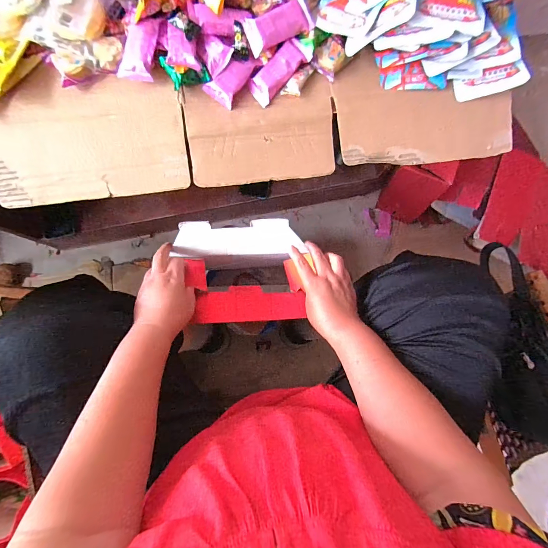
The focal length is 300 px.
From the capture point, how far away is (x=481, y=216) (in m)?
0.778

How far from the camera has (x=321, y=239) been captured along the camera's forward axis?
0.934m

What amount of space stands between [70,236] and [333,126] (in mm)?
719

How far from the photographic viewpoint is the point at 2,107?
1.346 ft

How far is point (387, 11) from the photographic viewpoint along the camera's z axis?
391 mm

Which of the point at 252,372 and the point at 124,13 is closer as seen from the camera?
the point at 124,13

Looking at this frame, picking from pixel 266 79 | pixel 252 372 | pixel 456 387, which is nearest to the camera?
pixel 456 387

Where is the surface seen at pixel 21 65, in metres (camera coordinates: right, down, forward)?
(-0.346, -0.285, 0.409)

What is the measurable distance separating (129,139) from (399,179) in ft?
2.014

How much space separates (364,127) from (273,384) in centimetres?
57.0

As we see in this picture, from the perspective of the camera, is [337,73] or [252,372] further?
[252,372]

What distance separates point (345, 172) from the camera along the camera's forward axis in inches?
31.96

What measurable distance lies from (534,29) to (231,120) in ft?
3.979

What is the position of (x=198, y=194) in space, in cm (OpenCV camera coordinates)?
(-19.7, -20.8, 78.4)

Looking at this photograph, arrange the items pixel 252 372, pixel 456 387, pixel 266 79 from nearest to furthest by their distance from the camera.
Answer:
pixel 456 387 → pixel 266 79 → pixel 252 372

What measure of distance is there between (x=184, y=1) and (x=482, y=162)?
0.727 meters

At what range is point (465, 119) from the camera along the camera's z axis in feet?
1.547

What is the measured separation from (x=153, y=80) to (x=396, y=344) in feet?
1.638

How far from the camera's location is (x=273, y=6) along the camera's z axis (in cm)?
41.8

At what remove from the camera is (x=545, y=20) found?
95.8 cm

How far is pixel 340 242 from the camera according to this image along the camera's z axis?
92.3 cm

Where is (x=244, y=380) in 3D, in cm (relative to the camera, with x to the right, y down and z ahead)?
(-6.8, 25.1, 70.3)
